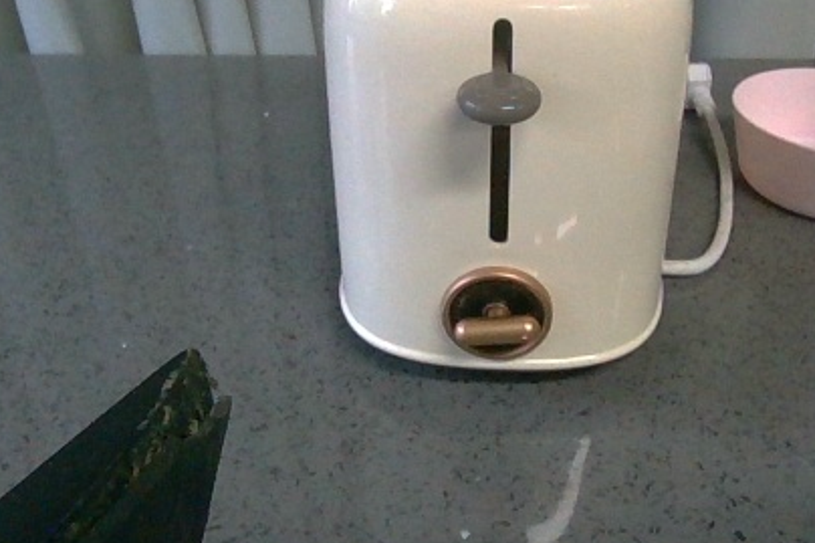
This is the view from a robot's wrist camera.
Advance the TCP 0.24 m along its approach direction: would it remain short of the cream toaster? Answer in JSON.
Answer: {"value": false}
